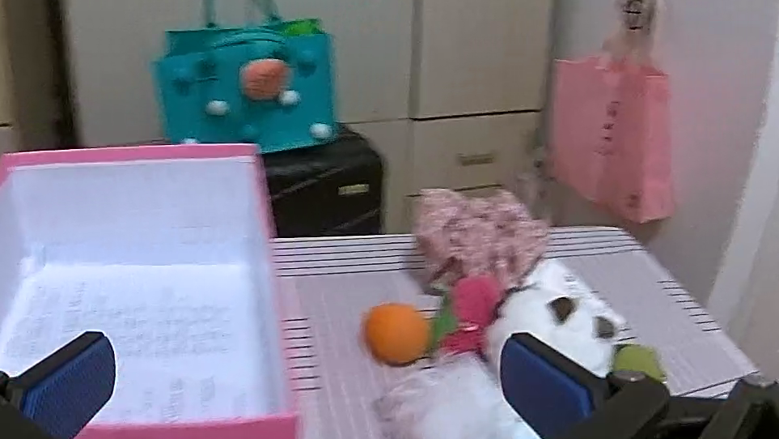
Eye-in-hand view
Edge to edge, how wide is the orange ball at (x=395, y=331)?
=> 4.5 centimeters.
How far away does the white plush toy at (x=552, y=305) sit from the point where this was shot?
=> 34.0 centimeters.
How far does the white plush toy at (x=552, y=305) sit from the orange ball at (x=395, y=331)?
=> 10.6 centimeters.
